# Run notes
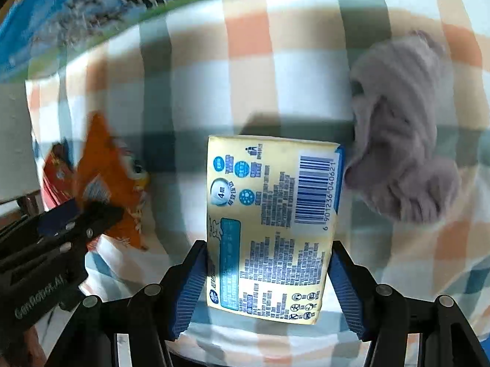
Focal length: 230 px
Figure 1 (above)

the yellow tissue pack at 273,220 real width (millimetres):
58
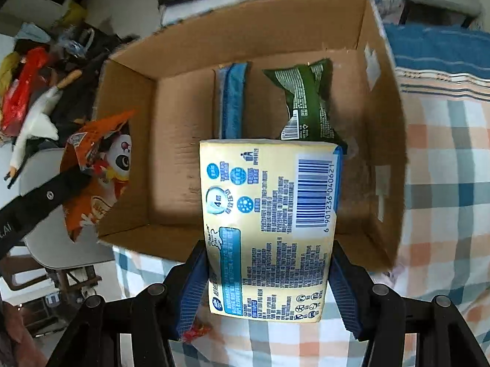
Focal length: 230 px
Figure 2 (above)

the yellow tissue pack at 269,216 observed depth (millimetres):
95
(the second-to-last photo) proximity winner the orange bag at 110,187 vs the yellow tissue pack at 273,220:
yellow tissue pack
